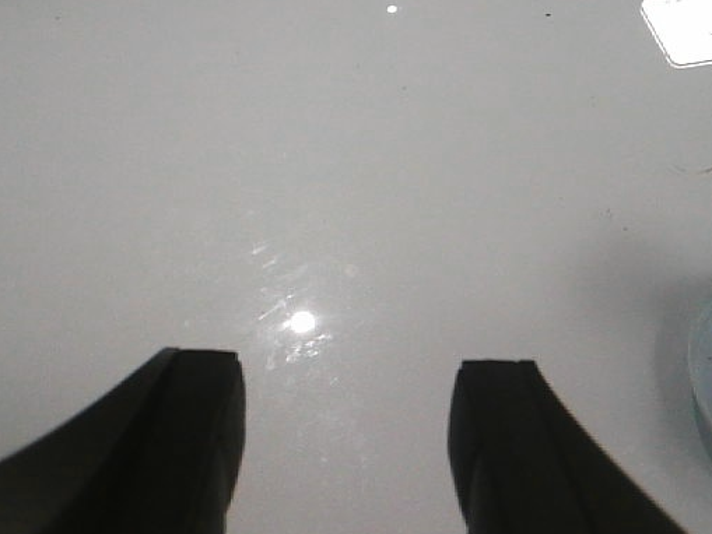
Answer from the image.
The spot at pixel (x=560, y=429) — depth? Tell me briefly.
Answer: I'd say 0.097 meters.
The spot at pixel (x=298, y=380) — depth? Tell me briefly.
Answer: I'd say 0.475 meters.
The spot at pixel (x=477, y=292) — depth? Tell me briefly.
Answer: I'd say 0.501 meters.
